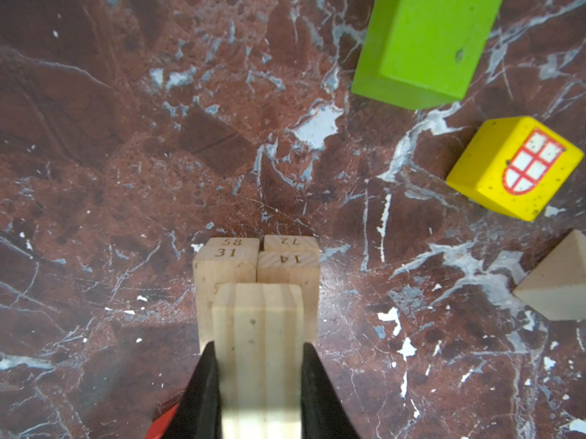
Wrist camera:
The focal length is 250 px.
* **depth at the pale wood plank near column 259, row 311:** 0.077 m
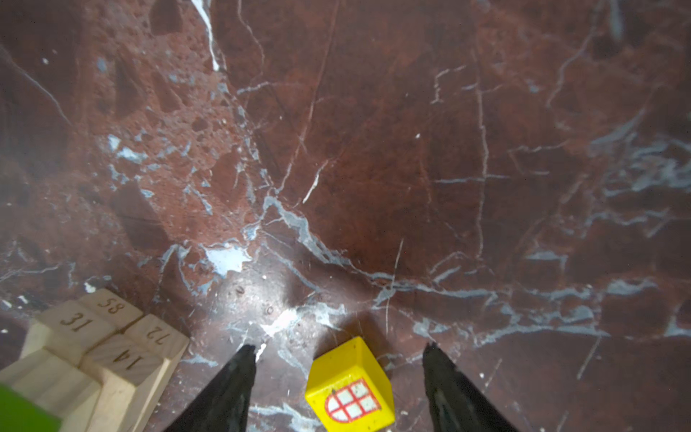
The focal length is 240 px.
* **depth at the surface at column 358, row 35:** 0.095 m
